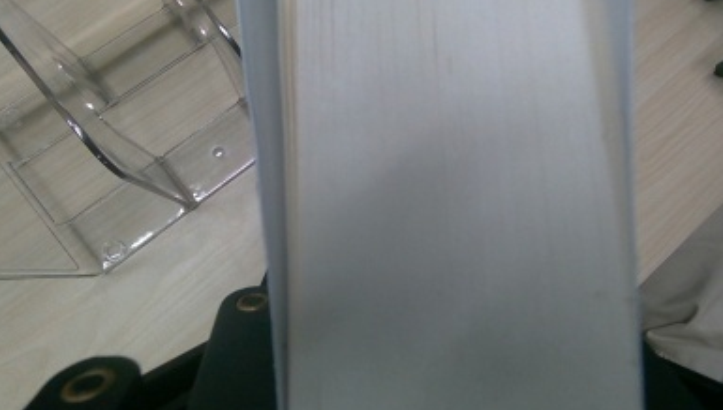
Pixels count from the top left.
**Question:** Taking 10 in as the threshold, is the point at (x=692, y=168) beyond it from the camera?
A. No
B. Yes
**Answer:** B

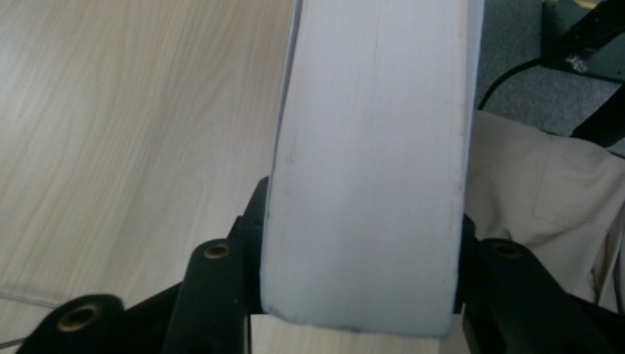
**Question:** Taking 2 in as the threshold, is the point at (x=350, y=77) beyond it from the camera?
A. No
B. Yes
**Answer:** B

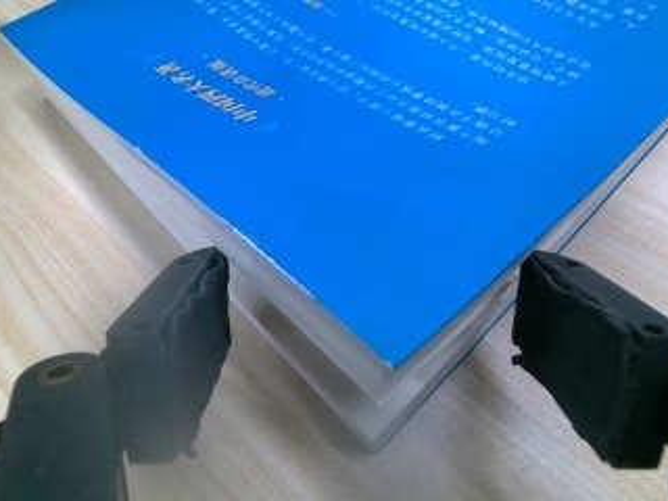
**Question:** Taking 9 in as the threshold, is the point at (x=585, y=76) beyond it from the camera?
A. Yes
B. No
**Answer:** B

